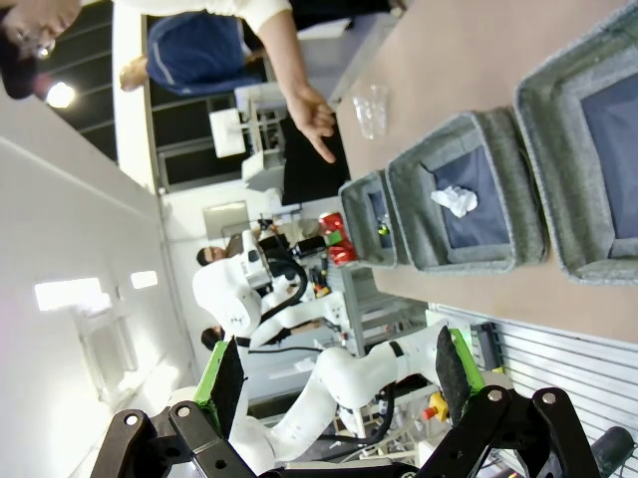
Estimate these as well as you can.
Query: Which sits in front relative to the camera, pixel (614, 305) or pixel (142, 271)?
a. pixel (614, 305) b. pixel (142, 271)
Result: a
Query: Which sits in front relative to the camera, pixel (505, 297) or pixel (338, 301)?
a. pixel (505, 297) b. pixel (338, 301)
Result: a
Query: Which sits in front relative to the camera, pixel (99, 400) or pixel (164, 108)?
a. pixel (164, 108) b. pixel (99, 400)
Result: b
Query: Pixel (99, 400) from pixel (338, 301), distance?
a. 1.07 m b. 1.84 m c. 3.16 m
Result: b
Query: How far back from the lens is pixel (460, 248)?
a. 0.31 m b. 1.31 m c. 2.68 m d. 0.64 m
Result: d
Query: Pixel (505, 297) to pixel (164, 108), how far?
a. 31.30 m b. 6.61 m c. 14.38 m
Result: b
